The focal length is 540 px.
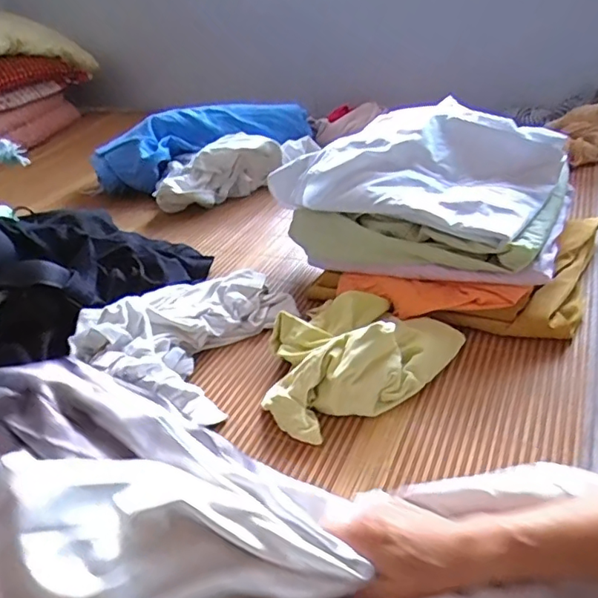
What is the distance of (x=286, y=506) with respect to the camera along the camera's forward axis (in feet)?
1.302

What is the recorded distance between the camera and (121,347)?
2.032 feet

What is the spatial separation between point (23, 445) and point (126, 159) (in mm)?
798

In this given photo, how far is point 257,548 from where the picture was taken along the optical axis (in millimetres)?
361

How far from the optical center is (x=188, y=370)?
2.075 ft

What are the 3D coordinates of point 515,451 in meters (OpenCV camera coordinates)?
(0.199, 0.140, 0.495)

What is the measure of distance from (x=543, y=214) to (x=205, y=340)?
43.6 centimetres

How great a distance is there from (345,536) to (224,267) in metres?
0.542

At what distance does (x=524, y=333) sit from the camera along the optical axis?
1.985 feet

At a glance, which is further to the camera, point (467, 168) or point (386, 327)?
point (467, 168)

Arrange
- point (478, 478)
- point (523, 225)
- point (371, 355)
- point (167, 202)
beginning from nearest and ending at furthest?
point (478, 478)
point (371, 355)
point (523, 225)
point (167, 202)

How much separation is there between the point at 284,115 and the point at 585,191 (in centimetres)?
64.0

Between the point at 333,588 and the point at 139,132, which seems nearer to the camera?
the point at 333,588

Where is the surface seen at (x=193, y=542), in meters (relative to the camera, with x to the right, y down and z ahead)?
(-0.073, 0.169, 0.373)

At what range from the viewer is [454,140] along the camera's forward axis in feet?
2.380

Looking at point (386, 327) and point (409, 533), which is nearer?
point (409, 533)

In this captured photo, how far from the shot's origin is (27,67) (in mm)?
1608

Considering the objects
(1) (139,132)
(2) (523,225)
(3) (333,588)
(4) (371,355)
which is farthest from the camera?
(1) (139,132)

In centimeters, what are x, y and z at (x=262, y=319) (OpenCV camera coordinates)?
(-4.7, 2.6, 68.3)

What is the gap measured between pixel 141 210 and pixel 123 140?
160mm

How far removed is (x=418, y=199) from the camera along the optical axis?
0.650 meters

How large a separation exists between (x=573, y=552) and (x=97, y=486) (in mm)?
330

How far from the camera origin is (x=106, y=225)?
0.889 m
